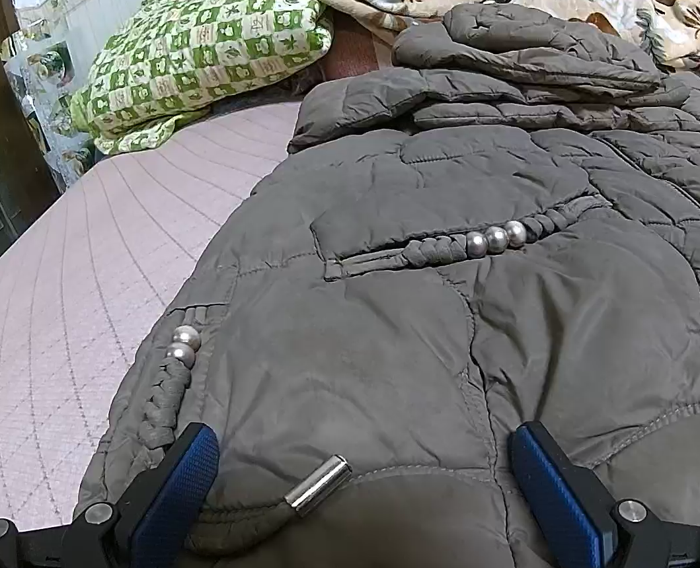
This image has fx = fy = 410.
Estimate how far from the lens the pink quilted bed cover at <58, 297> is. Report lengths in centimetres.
26.7 centimetres

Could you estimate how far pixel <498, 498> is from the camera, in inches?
3.3 inches

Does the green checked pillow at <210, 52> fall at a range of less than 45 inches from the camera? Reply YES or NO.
YES

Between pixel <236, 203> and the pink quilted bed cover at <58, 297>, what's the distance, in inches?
6.7 inches

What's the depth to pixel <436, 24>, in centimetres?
39.9 centimetres

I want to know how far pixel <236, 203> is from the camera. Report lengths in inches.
12.8 inches

